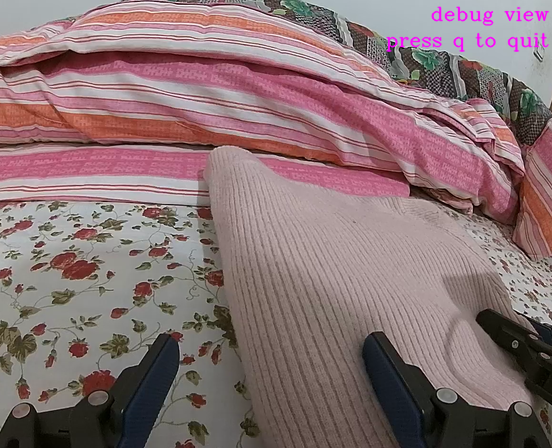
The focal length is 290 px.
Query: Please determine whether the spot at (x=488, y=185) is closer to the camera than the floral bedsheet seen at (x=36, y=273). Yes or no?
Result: No.
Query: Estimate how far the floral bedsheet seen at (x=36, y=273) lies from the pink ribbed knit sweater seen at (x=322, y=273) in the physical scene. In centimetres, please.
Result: Around 18.6 centimeters.
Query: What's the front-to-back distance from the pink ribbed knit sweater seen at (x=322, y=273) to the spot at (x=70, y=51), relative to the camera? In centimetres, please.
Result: Around 10.6 centimeters.
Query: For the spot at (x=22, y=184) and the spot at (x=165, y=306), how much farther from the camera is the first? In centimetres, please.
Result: Around 6.8 centimeters.
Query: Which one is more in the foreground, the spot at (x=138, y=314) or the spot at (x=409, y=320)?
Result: The spot at (x=409, y=320).
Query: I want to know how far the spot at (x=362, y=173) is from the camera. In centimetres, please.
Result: Around 40.4 centimeters.
